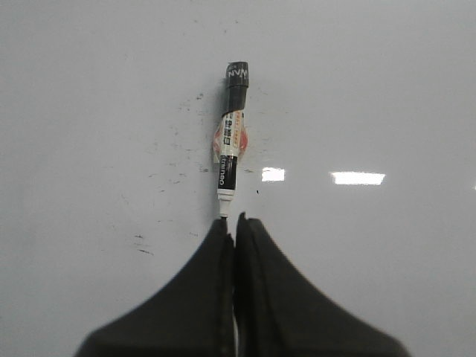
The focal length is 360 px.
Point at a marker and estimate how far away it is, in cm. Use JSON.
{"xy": [236, 71], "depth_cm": 30.6}
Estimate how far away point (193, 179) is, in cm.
32.6
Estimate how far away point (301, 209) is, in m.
0.325
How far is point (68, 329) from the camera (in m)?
0.319
